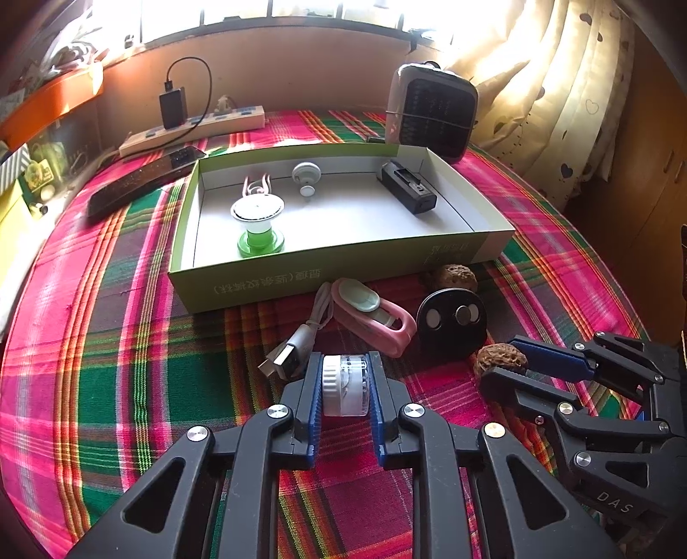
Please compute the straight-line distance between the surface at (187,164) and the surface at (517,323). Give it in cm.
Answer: Roughly 35.4 cm in a straight line.
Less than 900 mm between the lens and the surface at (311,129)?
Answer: yes
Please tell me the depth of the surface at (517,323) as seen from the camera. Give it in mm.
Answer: The surface at (517,323) sits about 164 mm away.
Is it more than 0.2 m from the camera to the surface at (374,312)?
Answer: no
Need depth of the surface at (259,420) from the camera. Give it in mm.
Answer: About 73 mm.
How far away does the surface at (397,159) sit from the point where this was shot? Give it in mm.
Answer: That's 259 mm.
